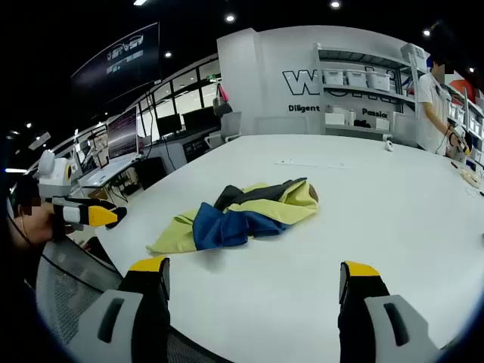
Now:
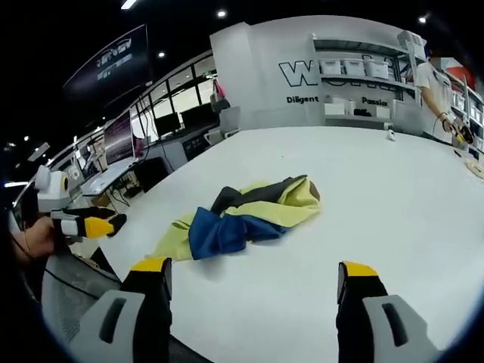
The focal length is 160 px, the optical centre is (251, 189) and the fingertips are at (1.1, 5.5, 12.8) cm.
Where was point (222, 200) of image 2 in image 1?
[225, 197]
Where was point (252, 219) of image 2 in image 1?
[255, 215]
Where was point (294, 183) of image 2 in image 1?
[294, 185]
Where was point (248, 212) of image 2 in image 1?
[251, 208]
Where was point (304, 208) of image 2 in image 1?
[304, 207]
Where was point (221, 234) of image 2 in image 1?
[224, 228]
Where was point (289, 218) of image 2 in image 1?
[289, 216]
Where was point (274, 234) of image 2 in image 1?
[275, 230]
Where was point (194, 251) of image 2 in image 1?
[198, 242]
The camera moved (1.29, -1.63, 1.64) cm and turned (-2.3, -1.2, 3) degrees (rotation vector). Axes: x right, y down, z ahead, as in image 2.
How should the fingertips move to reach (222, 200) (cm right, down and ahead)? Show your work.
In image 1: (225, 197)
Lens distortion: small
Without the rotation = (225, 197) rotated by (2.3, 1.2, -3) degrees = (229, 192)
Shift in y = 192 - 200 = -8 px, too small to triangulate
Estimated depth: about 33.1 cm
Right of the camera = (x - centre x) * depth / focal length = (222 - 251) * 33.1 / 160 = -6.0 cm
Down from the camera = (y - centre y) * depth / focal length = (200 - 189) * 33.1 / 160 = 2.3 cm
From the fingertips = (right, down, depth) - fingertips = (-6.0, 2.3, 33.1) - (1.1, 5.5, 12.8) = (-7.1, -3.2, 20.3) cm
Would closing now pinch that exact spot? no
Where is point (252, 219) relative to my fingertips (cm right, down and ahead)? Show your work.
In image 1: (255, 215)
Lens distortion: small
Without the rotation = (255, 215) rotated by (2.3, 1.2, -3) degrees = (260, 208)
Shift in y = 208 - 219 = -11 px
Pixels from centre = 208 - 189 = 19 px
Depth = (focal length * move down - pixels from centre * move ahead) / shift = (160 * (-1.63) - 19 * 1.64) / (-11) = (-260.8 - 31.16) / (-11) = -291.96 / (-11) = 26.5 cm
Right of the camera = (x - centre x) * depth / focal length = (252 - 251) * 26.5 / 160 = 0.2 cm
Down from the camera = (y - centre y) * depth / focal length = (219 - 189) * 26.5 / 160 = 5.0 cm
From the fingertips = (right, down, depth) - fingertips = (0.2, 5.0, 26.5) - (1.1, 5.5, 12.8) = (-0.9, -0.5, 13.7) cm
Would closing now pinch that exact spot? no
